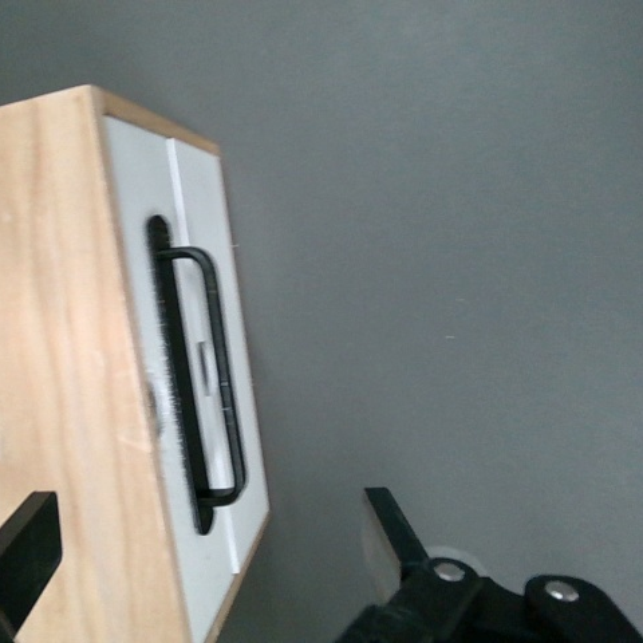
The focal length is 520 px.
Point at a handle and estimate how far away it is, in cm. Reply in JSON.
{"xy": [206, 496], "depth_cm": 33.5}
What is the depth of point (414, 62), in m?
0.404
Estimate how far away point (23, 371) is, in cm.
29.2
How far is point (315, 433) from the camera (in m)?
0.478
